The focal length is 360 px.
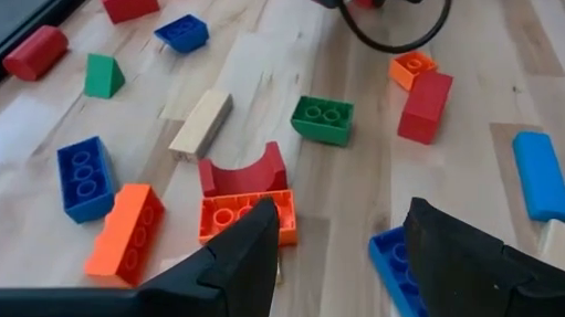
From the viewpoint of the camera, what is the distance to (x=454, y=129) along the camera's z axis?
0.304 m

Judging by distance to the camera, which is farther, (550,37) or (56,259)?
(550,37)

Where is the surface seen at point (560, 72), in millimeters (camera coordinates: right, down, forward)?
(281, -88, 340)

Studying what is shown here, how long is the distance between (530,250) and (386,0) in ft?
1.124

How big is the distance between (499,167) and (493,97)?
85 millimetres

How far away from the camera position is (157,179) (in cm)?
29.5

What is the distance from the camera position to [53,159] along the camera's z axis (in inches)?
12.48

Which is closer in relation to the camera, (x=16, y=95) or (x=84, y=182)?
(x=84, y=182)

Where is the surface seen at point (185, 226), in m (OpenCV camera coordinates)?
(-0.070, 0.050, 0.265)

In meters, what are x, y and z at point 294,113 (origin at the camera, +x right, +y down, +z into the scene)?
(0.011, -0.038, 0.301)

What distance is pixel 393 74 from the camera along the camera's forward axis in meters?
0.344

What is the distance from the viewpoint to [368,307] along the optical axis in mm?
219

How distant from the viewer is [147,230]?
0.252 meters

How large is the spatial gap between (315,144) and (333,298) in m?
0.130

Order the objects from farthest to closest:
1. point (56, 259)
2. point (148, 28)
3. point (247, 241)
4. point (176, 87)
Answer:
point (148, 28)
point (176, 87)
point (56, 259)
point (247, 241)

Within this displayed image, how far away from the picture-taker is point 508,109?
314mm

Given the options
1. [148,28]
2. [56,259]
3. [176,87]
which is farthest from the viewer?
[148,28]

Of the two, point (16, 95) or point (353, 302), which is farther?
point (16, 95)

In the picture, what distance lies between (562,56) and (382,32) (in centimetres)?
19.2

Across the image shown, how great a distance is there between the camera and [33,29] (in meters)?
0.422

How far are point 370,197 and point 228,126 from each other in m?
0.142

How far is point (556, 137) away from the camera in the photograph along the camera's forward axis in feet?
0.951

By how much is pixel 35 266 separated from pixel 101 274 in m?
0.074
